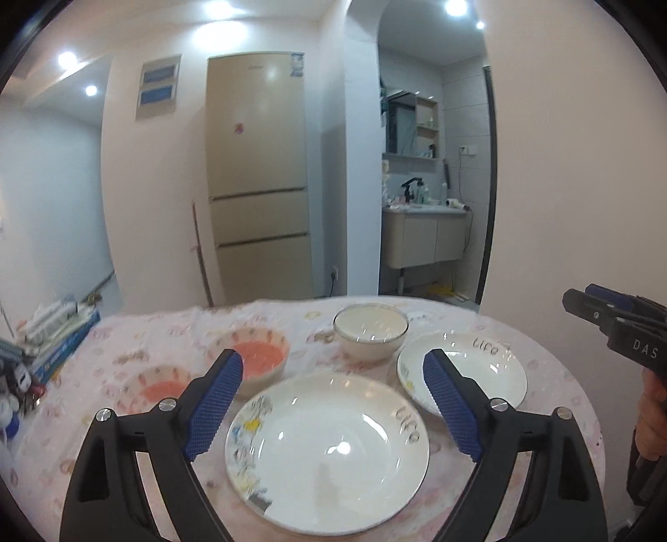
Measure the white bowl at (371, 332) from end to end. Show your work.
Actual span ≈ 11.2 cm
Opposite edges: (334, 332), (406, 332)
Span in pixels = 406 - 334 = 72 px
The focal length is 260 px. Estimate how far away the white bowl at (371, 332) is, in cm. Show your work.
Depth = focal length × actual span / span in pixels = 260 × 11.2 / 72 = 40.4 cm
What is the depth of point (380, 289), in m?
2.278
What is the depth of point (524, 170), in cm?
44.7
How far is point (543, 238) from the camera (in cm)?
44.3
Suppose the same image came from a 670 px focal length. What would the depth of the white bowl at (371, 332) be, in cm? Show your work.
Depth = focal length × actual span / span in pixels = 670 × 11.2 / 72 = 104.2 cm
